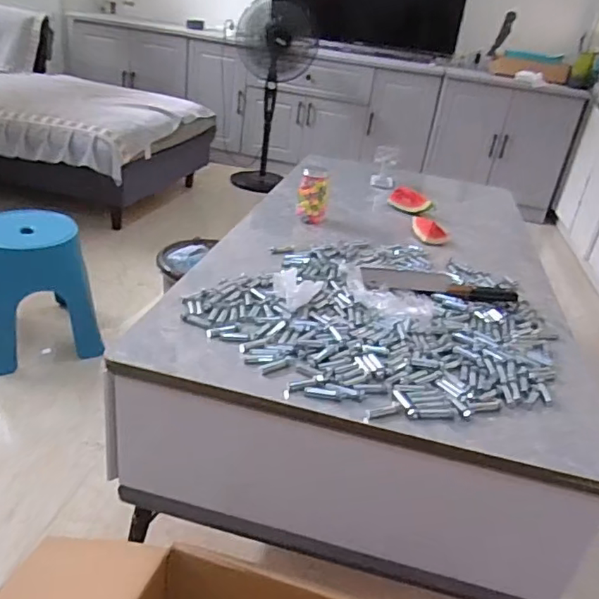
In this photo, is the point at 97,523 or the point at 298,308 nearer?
the point at 298,308

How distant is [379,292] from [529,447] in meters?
0.368

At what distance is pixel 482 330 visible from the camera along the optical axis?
0.954 meters

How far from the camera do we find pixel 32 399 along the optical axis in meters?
1.389

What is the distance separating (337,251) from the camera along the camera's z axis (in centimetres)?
118.4

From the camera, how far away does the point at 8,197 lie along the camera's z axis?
247.4 centimetres

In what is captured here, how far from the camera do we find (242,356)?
0.793 m

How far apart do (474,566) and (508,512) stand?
93 mm

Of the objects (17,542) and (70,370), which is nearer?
(17,542)

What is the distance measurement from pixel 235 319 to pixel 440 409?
0.345m

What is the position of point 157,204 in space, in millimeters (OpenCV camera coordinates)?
(-718, -479, 2812)

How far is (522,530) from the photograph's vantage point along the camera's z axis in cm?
72.3

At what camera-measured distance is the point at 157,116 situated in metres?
2.250

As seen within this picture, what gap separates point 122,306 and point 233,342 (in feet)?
3.602

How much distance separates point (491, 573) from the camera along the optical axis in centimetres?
74.3

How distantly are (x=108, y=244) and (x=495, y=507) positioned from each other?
74.39 inches

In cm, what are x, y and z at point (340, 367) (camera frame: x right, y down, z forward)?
(5.9, 9.7, 79.0)

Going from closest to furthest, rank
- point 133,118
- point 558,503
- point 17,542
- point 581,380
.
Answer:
1. point 558,503
2. point 581,380
3. point 17,542
4. point 133,118

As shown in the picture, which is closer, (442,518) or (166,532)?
(442,518)

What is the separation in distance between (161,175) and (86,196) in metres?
0.338

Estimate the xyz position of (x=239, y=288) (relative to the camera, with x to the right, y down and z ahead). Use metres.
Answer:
(-0.104, -0.019, 0.969)

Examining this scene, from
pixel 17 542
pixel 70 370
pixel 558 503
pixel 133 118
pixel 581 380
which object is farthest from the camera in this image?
pixel 133 118

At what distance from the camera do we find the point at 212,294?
36.96 inches
